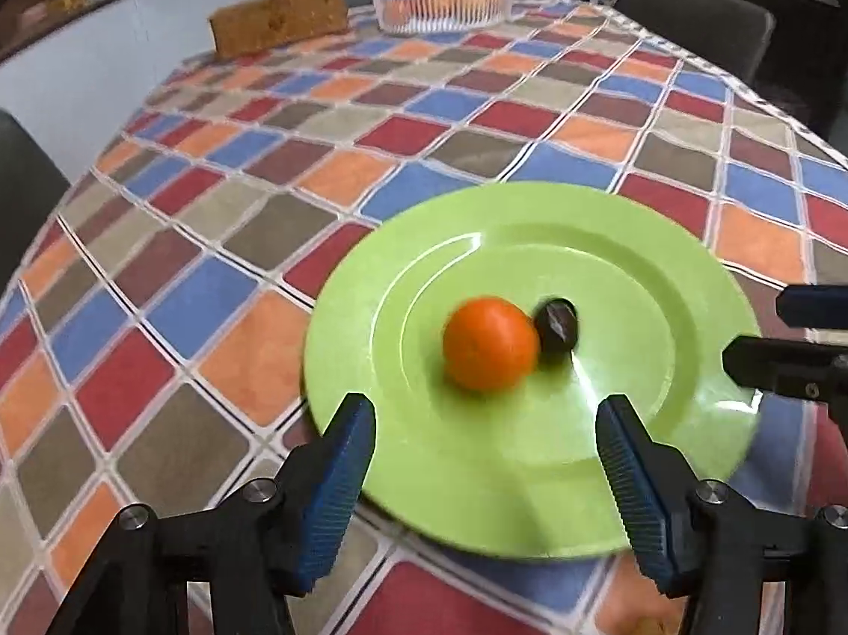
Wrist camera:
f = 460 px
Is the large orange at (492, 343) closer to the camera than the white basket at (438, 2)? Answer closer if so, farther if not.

closer

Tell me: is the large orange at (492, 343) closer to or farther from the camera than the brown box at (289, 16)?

closer

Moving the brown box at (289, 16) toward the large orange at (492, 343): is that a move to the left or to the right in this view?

right

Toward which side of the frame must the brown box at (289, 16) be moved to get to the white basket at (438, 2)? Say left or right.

right

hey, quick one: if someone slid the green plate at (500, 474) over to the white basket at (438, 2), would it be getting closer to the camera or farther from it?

farther

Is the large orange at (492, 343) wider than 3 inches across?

no

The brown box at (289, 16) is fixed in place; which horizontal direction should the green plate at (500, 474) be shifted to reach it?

left

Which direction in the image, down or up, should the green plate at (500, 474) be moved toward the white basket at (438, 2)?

up

